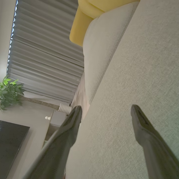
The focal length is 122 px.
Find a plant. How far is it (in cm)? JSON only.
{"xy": [6, 93], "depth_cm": 298.0}
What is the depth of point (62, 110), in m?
3.54
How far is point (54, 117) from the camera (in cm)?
300.4
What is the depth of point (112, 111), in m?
0.25
